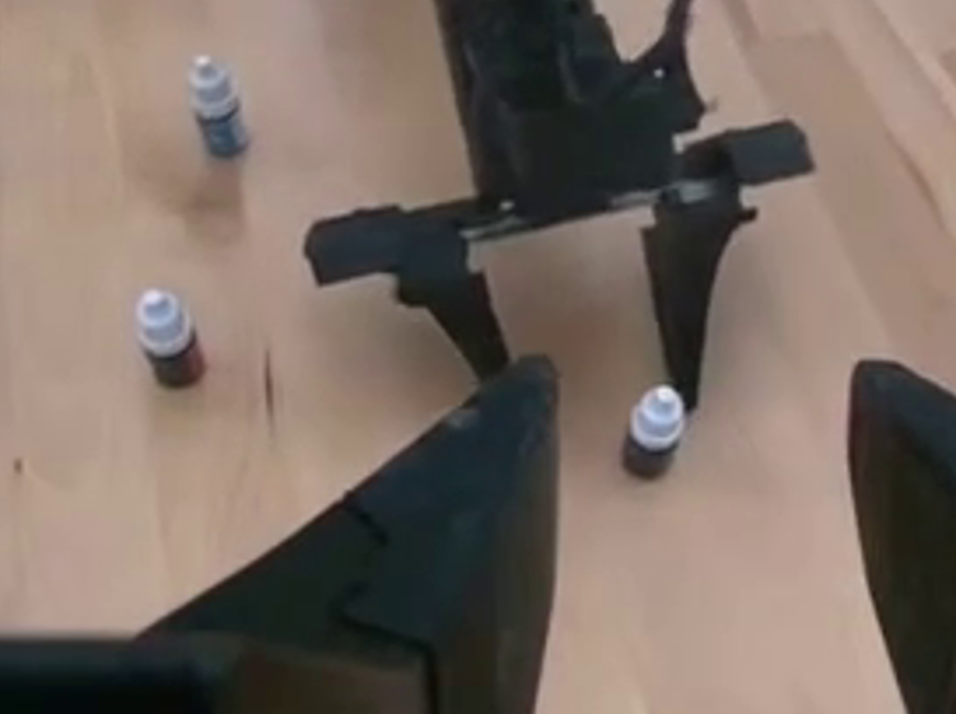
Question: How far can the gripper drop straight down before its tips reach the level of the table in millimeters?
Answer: 284

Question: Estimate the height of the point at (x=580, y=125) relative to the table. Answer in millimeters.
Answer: 123

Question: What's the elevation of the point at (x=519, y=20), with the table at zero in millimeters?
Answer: 115

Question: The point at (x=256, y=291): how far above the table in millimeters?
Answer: 0

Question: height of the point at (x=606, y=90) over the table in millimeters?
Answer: 127

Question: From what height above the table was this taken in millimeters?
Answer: 383

